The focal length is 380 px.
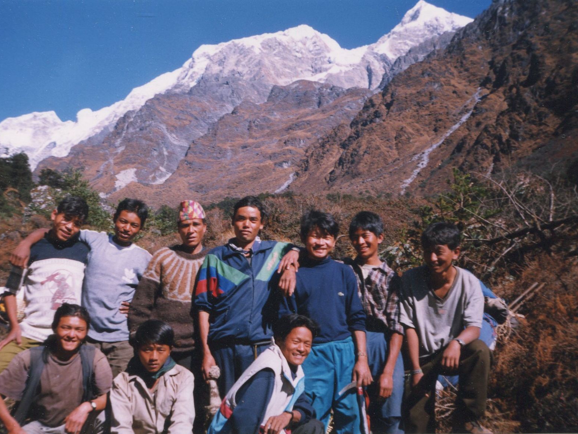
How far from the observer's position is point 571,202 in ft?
15.8

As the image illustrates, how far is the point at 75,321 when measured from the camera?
8.01 ft

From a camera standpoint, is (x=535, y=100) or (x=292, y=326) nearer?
(x=292, y=326)

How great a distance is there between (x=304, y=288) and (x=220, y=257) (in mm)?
626

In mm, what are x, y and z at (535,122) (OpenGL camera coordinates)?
(30626, 11766, -46223)

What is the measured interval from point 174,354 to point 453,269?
202 cm

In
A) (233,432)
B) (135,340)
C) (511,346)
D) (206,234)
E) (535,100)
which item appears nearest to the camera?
(233,432)

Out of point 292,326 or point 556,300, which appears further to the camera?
point 556,300

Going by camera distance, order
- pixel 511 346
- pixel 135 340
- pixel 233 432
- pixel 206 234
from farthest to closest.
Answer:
pixel 206 234, pixel 511 346, pixel 135 340, pixel 233 432

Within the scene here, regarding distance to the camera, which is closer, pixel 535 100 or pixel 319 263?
pixel 319 263

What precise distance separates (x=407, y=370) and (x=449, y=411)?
0.41 meters

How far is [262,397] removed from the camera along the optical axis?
84.7 inches

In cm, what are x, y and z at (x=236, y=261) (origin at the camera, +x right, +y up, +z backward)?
(-37, -31, -264)

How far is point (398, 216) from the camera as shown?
27.7 ft

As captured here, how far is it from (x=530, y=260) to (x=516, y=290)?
505 millimetres

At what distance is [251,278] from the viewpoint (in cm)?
260

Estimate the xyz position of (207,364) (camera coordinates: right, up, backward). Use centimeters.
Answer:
(-52, -95, -244)

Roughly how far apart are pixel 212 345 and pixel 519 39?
78663mm

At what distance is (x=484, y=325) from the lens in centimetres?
269

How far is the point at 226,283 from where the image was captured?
8.44 feet

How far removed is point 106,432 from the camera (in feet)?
7.88

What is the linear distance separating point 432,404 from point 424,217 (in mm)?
2902

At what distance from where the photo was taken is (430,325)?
2.59 metres
